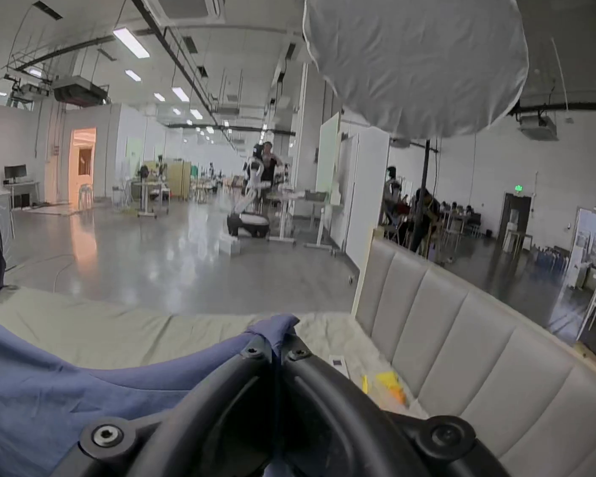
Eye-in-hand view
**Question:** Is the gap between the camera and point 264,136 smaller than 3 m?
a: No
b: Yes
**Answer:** a: No

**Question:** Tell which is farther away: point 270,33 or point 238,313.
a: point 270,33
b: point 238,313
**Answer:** a: point 270,33

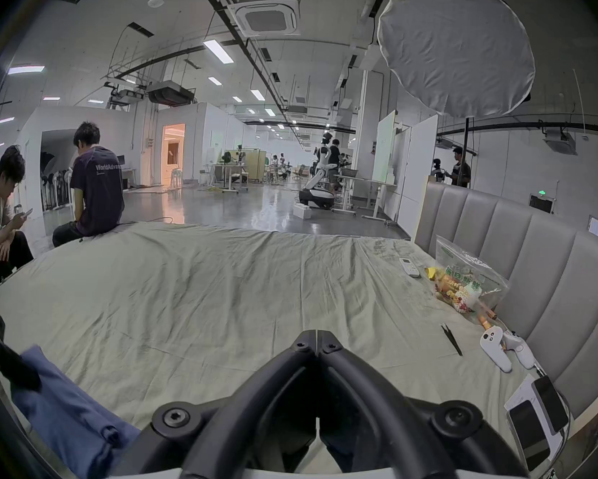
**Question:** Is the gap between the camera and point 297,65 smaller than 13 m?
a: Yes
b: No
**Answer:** a: Yes

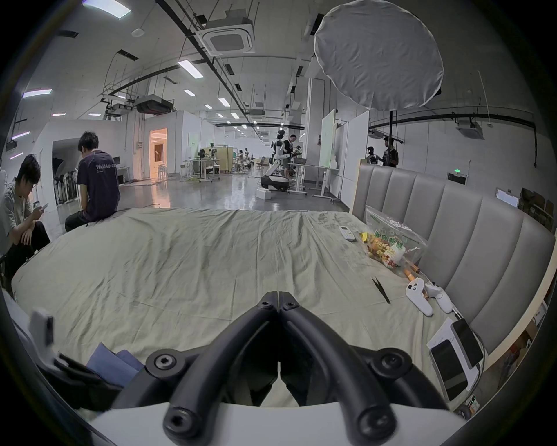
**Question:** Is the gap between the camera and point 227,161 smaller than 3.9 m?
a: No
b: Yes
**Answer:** a: No

